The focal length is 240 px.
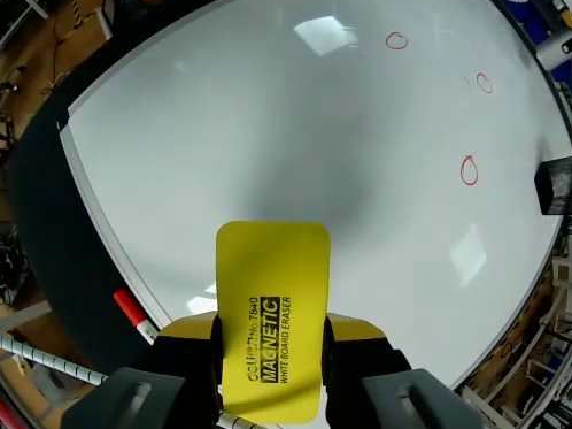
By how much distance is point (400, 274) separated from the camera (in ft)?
0.67

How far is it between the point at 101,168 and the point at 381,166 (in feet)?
0.86

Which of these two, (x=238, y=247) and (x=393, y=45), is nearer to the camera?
(x=238, y=247)

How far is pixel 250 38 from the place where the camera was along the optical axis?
19.3 centimetres

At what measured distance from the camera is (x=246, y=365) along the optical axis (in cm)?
8.9

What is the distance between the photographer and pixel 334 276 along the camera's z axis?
19.9cm

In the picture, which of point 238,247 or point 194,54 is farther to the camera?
point 194,54

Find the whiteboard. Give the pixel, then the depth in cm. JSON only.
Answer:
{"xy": [278, 125], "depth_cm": 19.5}

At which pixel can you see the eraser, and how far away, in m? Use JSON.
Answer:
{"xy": [272, 276], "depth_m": 0.089}

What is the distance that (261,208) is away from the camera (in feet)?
0.64

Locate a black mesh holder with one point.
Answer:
(556,186)

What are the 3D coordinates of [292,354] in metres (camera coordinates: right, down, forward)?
(0.003, 0.059, 0.090)

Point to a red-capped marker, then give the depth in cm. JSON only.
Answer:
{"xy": [134, 315], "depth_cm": 18.0}

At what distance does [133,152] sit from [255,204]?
0.405 feet

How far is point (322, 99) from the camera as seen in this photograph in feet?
0.65

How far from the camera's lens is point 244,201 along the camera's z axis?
19.2 centimetres

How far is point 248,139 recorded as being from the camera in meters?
0.19

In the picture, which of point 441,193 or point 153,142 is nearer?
point 153,142

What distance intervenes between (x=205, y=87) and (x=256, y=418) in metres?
0.25

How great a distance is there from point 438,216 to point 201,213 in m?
0.22

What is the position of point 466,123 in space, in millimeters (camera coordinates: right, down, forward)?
(217, -106, 213)
